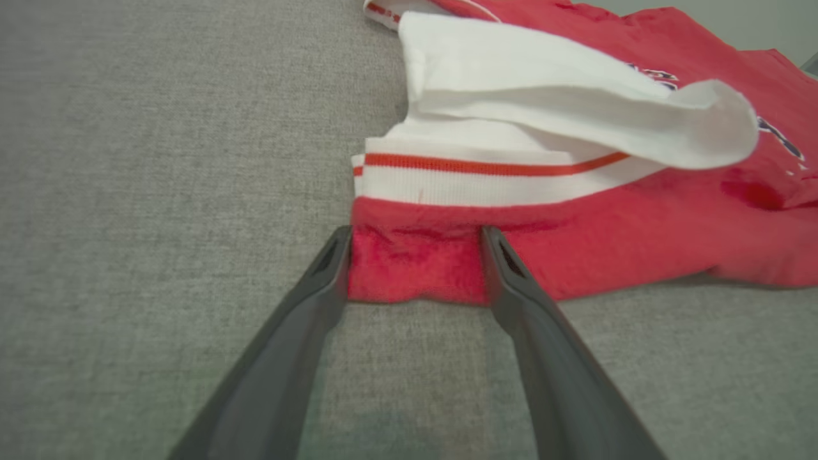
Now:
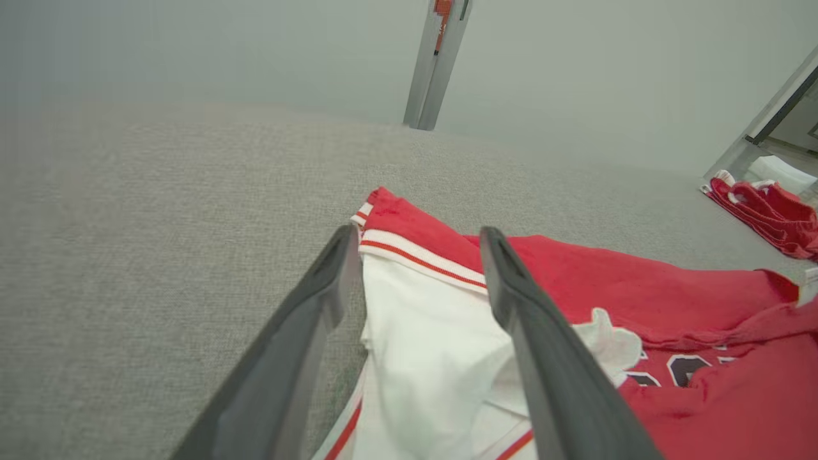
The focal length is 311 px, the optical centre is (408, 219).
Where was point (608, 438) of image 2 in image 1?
on the gripper
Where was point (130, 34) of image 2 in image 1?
out of view
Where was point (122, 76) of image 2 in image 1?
out of view
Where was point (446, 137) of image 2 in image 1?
out of view
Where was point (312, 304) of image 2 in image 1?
on the gripper
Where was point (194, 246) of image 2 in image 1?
[89, 120]
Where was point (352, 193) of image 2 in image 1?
[354, 45]
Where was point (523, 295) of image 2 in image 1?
on the gripper
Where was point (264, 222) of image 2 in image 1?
[208, 83]
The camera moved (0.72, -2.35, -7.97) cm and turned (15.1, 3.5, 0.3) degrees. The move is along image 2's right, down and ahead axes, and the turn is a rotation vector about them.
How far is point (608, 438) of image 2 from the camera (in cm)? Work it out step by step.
Match in image 1: it moves with the camera, so can't triangulate
Depth by eye ~ 4.9 cm
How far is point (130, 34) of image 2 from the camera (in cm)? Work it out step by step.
Match in image 1: out of view, so can't triangulate
Depth by eye ~ 51.3 cm
